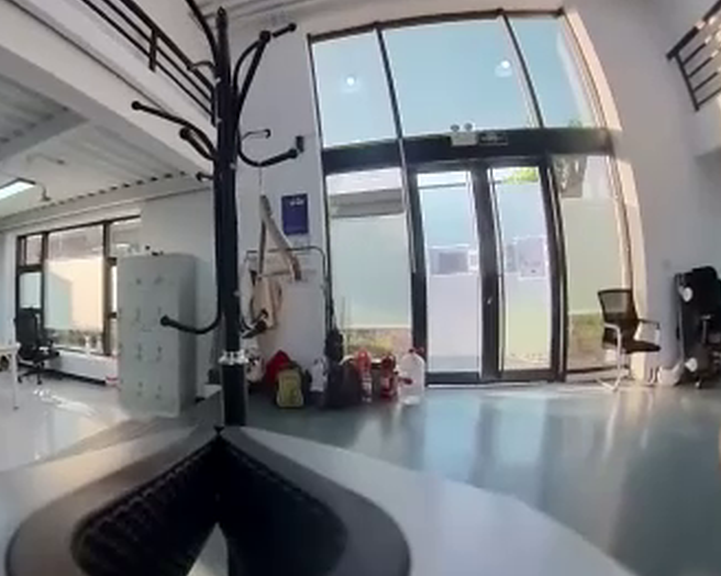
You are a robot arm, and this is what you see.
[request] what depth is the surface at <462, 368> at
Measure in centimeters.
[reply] About 387.2 cm.
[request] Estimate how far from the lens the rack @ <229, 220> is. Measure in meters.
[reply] About 0.578 m.
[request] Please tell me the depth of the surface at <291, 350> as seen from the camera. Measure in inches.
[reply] About 136.9 in.
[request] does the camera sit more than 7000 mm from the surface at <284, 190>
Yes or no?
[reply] No.
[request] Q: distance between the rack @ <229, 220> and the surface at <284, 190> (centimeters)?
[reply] About 319.0 cm.
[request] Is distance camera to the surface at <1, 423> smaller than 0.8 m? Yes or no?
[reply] No.
